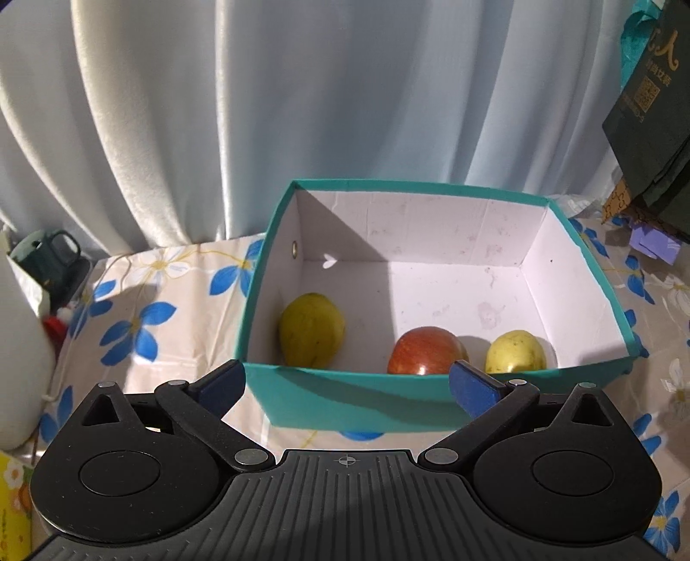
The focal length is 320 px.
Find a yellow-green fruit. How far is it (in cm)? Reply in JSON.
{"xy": [311, 330], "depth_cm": 25.1}
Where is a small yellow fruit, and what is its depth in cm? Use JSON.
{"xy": [515, 352], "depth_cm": 23.6}
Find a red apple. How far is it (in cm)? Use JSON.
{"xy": [425, 352], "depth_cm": 22.8}
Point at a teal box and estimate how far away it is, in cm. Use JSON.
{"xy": [345, 396], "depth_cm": 18.4}
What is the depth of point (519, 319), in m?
0.321
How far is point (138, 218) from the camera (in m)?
0.352
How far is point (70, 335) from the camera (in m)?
0.297
